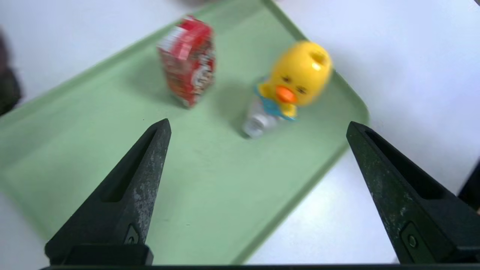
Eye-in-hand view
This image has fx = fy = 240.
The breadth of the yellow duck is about 49 millimetres.
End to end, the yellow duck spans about 73 millimetres.
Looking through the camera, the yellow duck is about 215 millimetres away.
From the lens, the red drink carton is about 209 millimetres away.
